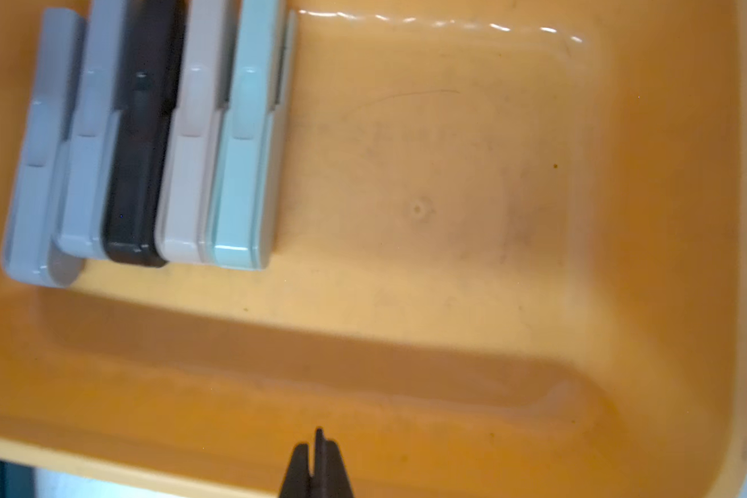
Question: how far r the fingers from the shallow yellow plastic storage box at [499, 311]
Options: 0.101 meters | 0.147 meters
Answer: 0.147 meters

